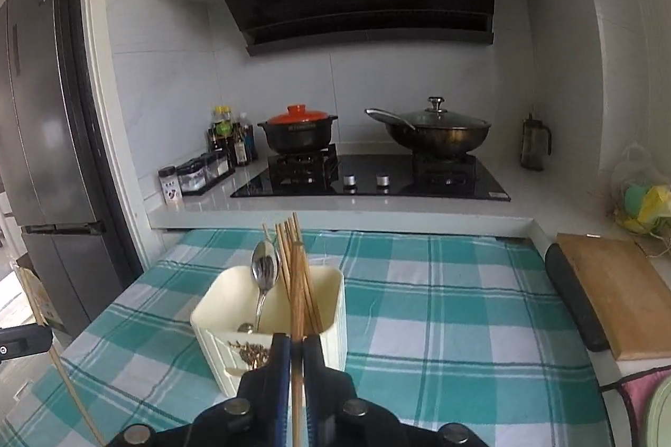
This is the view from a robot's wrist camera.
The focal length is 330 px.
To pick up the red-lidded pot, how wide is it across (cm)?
about 20.3 cm
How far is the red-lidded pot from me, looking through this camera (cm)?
about 88.6 cm
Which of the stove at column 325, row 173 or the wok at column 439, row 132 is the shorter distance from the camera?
the wok
